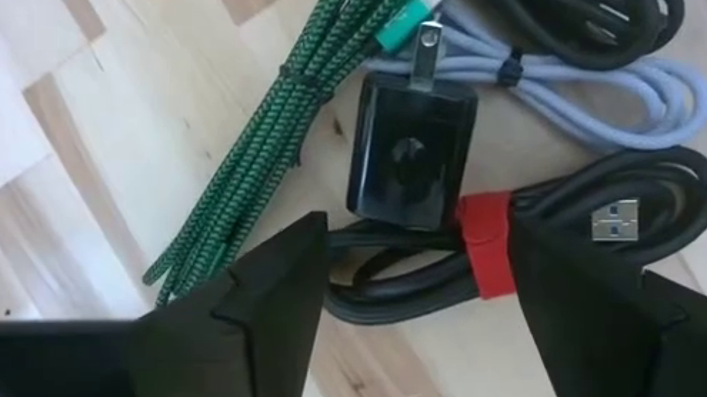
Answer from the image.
TCP delta to the black plug block at 409,153 - 0.1 inches to the left, 0.4 inches up and 0.9 inches forward
